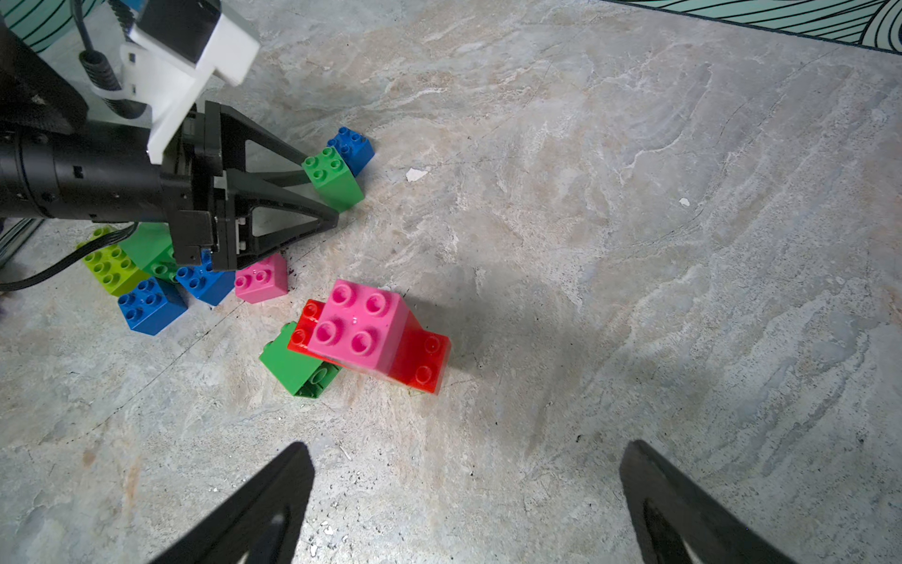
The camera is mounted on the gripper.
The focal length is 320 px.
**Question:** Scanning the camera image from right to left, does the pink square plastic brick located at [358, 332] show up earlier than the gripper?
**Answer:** no

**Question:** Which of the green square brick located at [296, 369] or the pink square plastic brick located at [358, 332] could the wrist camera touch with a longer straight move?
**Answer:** the green square brick

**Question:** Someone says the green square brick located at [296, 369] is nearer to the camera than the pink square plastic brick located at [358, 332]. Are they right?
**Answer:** no

